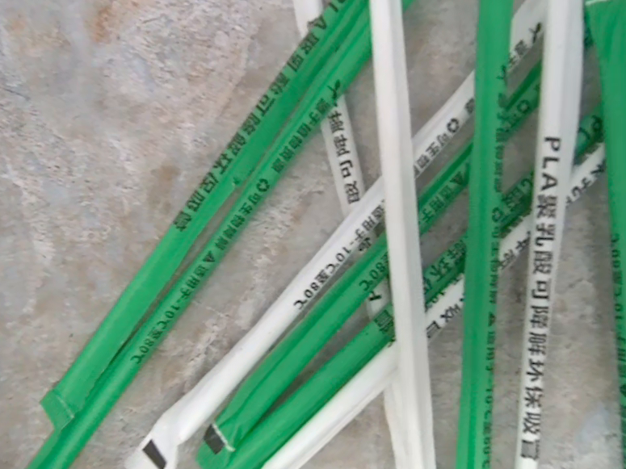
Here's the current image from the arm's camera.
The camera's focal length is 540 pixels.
- range to the surface at (x=188, y=67): 20.6 cm
- front-most of the surface at (x=1, y=330), the surface at (x=463, y=413): the surface at (x=463, y=413)
- depth to the surface at (x=550, y=453): 16.2 cm
- camera range to the surface at (x=319, y=468): 17.9 cm
- distance from camera to the surface at (x=465, y=102): 17.1 cm
- measured depth of the surface at (x=394, y=314): 16.4 cm
- real distance the surface at (x=465, y=102) to the surface at (x=463, y=413): 9.0 cm
- 3D dist the surface at (x=319, y=468) to the surface at (x=394, y=314): 5.8 cm
